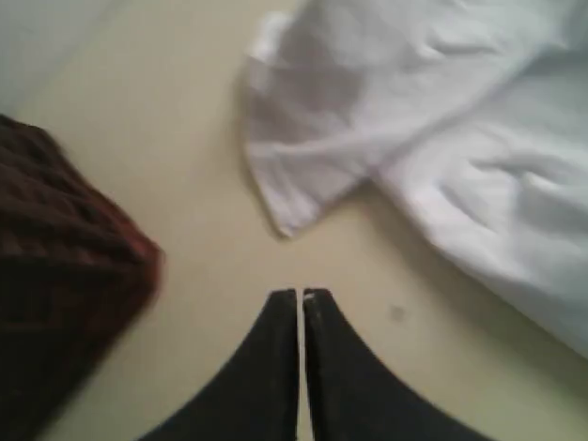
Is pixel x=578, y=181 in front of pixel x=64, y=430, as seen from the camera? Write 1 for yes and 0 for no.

1

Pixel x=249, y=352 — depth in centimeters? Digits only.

8.6

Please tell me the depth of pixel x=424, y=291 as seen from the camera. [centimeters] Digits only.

23.3

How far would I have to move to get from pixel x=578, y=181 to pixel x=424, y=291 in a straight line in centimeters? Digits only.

8.4

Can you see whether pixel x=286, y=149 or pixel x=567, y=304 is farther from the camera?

pixel x=286, y=149

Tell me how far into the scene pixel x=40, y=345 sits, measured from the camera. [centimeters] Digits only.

26.8

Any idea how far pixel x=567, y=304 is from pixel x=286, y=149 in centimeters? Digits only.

16.7

